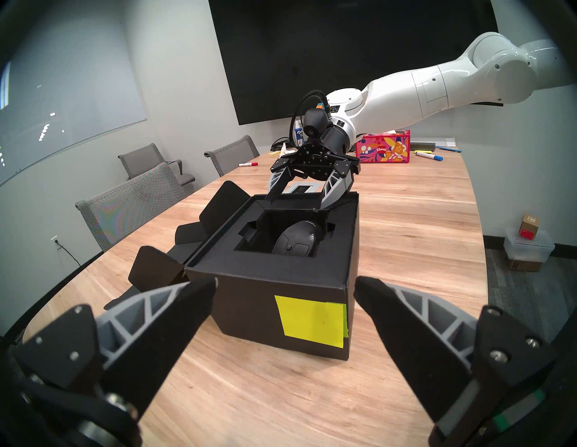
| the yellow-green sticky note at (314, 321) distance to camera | 9.6 inches. |
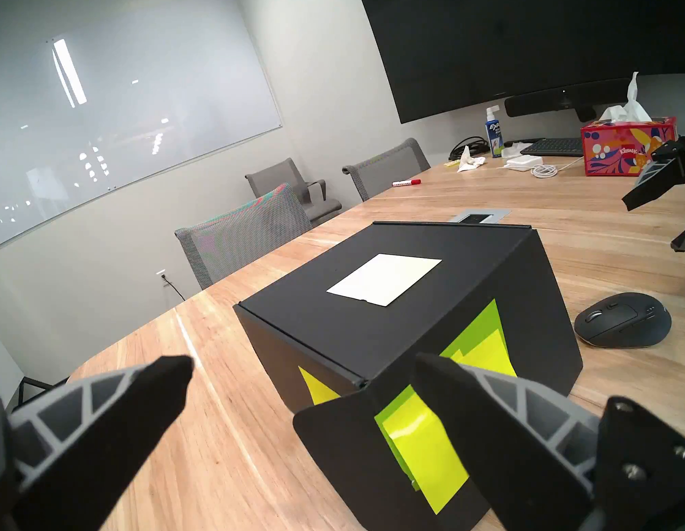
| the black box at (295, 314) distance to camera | 11.4 inches. |
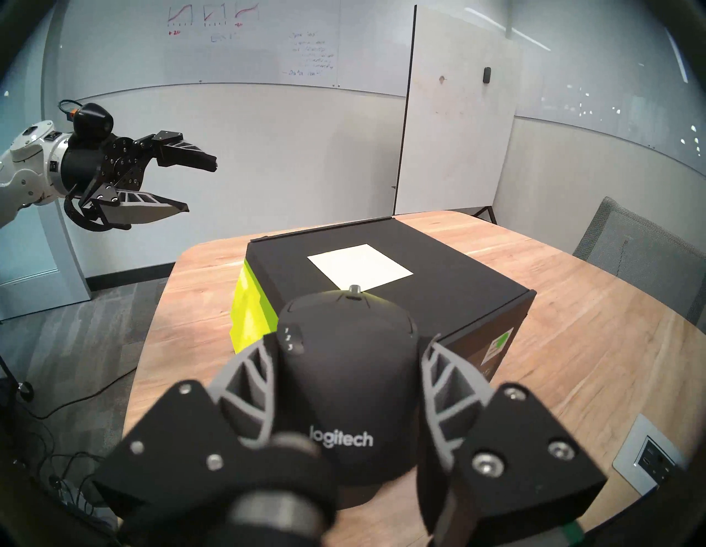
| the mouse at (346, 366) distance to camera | 3.6 inches. |
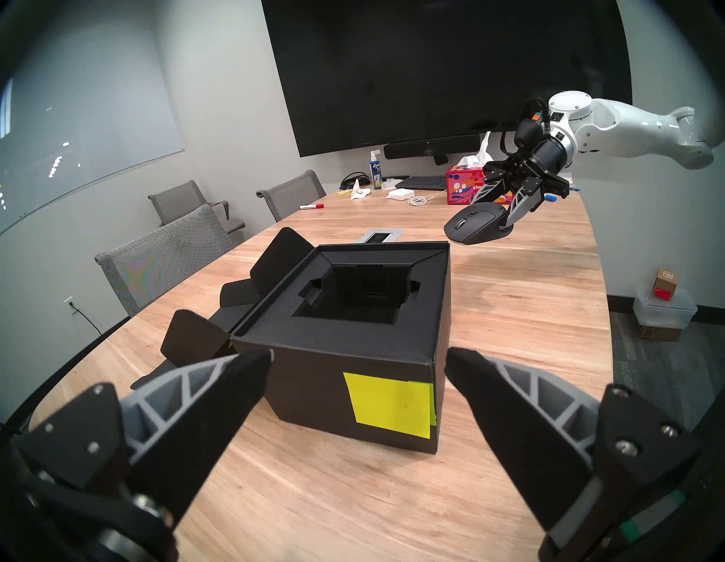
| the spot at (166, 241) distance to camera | 34.9 inches. |
